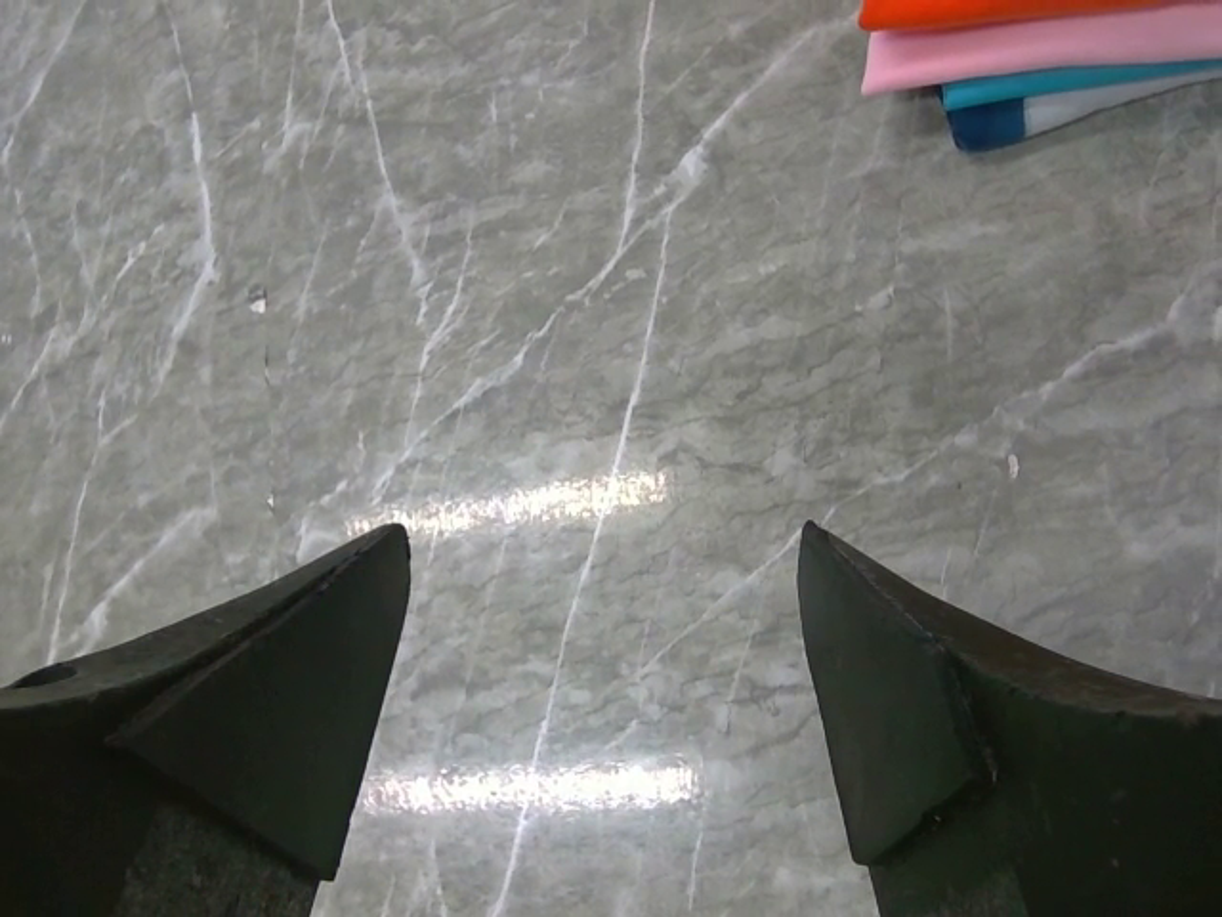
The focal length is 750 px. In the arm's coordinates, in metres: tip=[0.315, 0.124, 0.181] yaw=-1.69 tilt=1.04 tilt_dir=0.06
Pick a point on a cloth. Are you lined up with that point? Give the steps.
Cloth: at (1169, 33)
Going straight down, the gripper lands at: (734, 556)
Offset right in the picture ≈ 0.150 m
Offset up in the picture ≈ 0.165 m
Picture right, in the arm's axes = (cos(yaw), sin(yaw)) = (cos(-1.69), sin(-1.69)) = (-0.119, -0.993)
Picture up, in the arm's axes = (-sin(yaw), cos(yaw)) = (0.993, -0.119)
Move = offset right × picture right + offset up × picture up = 0.150 × (-0.119, -0.993) + 0.165 × (0.993, -0.119) = (0.146, -0.169) m
Target = tip + move = (0.315, 0.124) + (0.146, -0.169) = (0.461, -0.045) m
Length of the move = √(0.146² + (-0.169)²) = 0.223 m
Lined up (within 0.02 m)? 0.223 ≥ 0.02, so no
